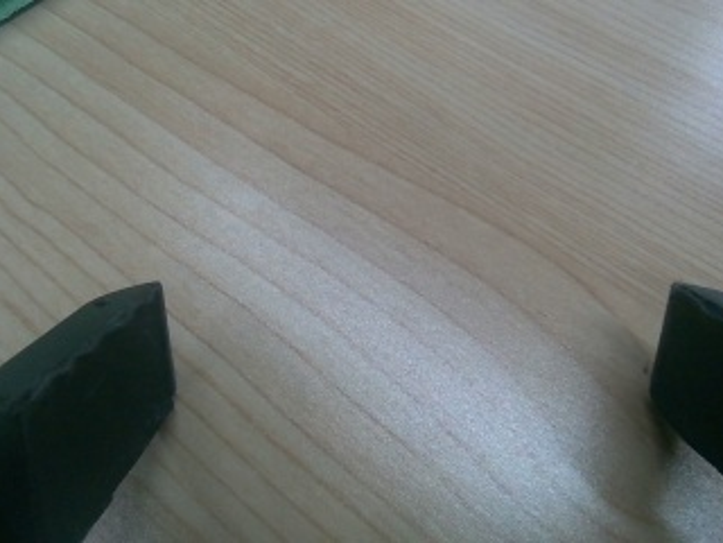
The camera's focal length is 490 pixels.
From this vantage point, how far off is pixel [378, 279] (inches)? approx. 4.2 inches
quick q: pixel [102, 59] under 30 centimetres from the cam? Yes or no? yes
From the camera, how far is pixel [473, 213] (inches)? approx. 4.5 inches
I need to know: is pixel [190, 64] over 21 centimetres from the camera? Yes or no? no
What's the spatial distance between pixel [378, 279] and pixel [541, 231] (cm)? approx. 3.9 centimetres
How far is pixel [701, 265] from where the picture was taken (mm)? approx. 107 millimetres
